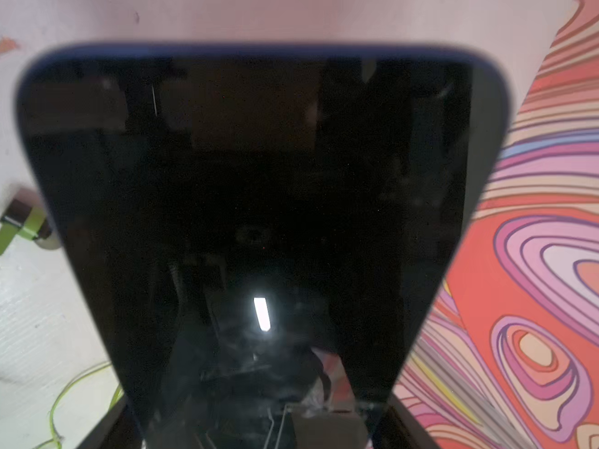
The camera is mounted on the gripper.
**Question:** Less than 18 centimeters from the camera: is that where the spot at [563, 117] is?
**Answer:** Nope

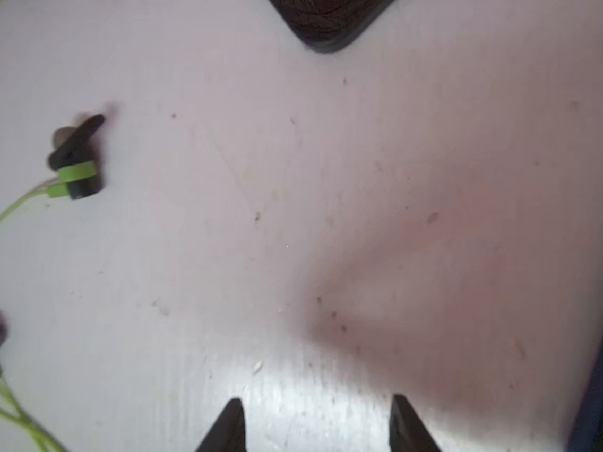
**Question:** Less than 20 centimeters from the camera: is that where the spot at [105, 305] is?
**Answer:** Yep

